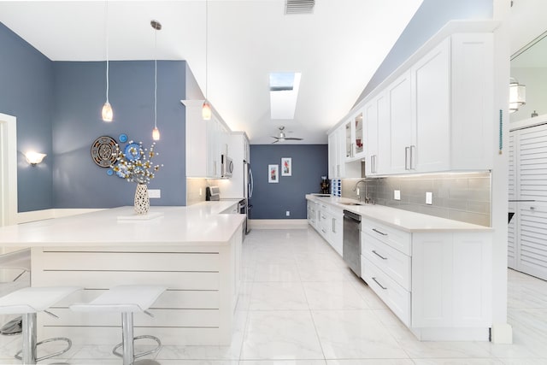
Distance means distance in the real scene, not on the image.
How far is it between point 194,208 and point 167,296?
5.83 feet

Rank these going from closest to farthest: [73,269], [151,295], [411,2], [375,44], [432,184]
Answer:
[151,295] → [73,269] → [432,184] → [411,2] → [375,44]

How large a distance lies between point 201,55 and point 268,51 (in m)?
1.00

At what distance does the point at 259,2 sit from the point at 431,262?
129 inches

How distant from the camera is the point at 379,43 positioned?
3.87 metres

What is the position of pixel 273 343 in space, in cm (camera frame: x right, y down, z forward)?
(0, 126, 204)

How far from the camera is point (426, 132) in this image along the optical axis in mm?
2354

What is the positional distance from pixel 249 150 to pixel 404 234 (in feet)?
19.5

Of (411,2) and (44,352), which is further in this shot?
(411,2)

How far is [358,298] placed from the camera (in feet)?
9.23

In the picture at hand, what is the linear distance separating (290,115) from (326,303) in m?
4.49

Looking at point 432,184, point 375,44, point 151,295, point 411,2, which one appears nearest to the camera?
point 151,295

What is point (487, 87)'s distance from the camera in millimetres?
2055

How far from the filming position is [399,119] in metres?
2.82

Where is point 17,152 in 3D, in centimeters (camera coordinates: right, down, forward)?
(-315, -37, 321)

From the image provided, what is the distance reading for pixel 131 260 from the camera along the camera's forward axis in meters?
1.94

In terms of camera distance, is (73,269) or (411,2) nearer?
(73,269)

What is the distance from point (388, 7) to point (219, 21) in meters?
2.15

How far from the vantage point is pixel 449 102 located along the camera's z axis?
2.08 meters

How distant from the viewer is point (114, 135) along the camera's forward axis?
375 centimetres

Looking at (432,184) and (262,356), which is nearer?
(262,356)

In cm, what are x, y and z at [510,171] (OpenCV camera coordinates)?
(328, -15, 360)

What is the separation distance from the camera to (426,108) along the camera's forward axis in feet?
7.70
